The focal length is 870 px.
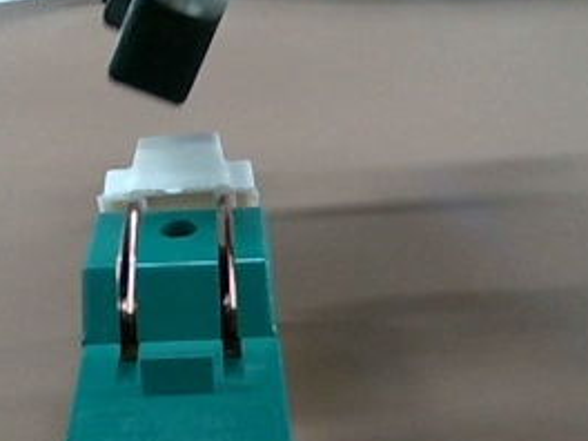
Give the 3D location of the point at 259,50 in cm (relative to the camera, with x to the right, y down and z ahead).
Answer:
(-2.0, -9.3, 48.1)

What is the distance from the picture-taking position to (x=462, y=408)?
207 mm

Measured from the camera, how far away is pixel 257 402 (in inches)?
6.39

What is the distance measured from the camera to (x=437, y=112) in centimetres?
38.6

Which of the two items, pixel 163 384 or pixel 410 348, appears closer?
pixel 163 384

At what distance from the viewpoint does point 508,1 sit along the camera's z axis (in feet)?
1.84

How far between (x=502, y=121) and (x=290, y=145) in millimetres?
93

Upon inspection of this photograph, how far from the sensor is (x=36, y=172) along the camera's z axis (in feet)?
1.11

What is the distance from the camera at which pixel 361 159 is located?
1.120ft

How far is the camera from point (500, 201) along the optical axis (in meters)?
0.31

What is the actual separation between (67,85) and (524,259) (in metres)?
0.26

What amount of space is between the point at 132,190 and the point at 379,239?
4.11 inches

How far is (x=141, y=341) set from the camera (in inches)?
6.97

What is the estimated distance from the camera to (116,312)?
0.18 meters

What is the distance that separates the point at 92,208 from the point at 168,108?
10.4 cm

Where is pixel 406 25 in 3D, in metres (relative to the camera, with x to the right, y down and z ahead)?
(0.065, -0.113, 0.515)

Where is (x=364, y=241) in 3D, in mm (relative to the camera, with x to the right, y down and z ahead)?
(22, 7, 283)

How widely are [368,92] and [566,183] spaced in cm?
12.2

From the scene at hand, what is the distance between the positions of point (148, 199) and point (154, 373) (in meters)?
0.05
